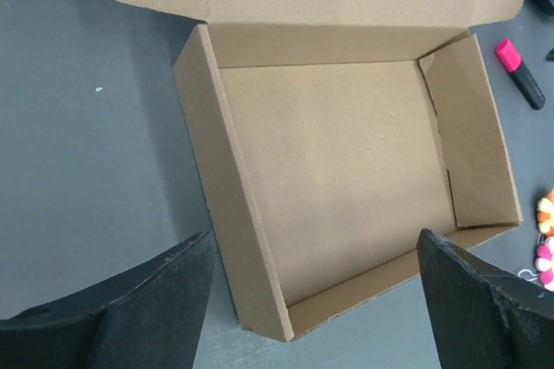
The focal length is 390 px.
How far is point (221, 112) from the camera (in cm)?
20.9
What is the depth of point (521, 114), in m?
0.498
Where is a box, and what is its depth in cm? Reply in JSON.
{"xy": [345, 135], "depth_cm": 33.1}
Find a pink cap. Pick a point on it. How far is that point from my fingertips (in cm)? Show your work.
Where the fingertips would meet: pixel (315, 240), depth: about 14.9 cm
Pink cap: pixel (507, 51), depth: about 47.2 cm
Forward = object depth - fingertip depth = 47.2 - 14.9 = 32.3 cm
Right of the fingertips: about 23.8 cm
Down from the fingertips: about -19.0 cm
Distance = sqrt(forward^2 + right^2 + down^2) = sqrt(32.3^2 + 23.8^2 + (-19.0)^2) = 44.4 cm
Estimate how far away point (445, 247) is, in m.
0.121
